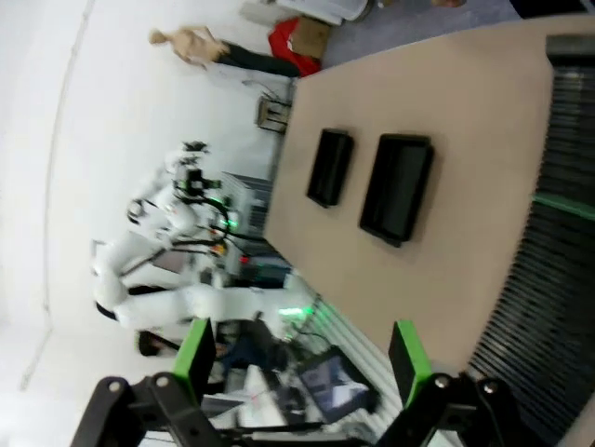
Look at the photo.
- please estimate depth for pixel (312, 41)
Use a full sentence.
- From the viewpoint of this photo, pixel (312, 41) is 2.86 m away.
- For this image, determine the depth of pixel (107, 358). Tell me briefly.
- The photo places pixel (107, 358) at a depth of 3.16 m.
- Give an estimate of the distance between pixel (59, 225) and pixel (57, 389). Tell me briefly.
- The distance from pixel (59, 225) to pixel (57, 389) is 1.77 m.
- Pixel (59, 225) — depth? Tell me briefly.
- The photo places pixel (59, 225) at a depth of 3.04 m.
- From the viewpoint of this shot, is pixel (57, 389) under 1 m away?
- no
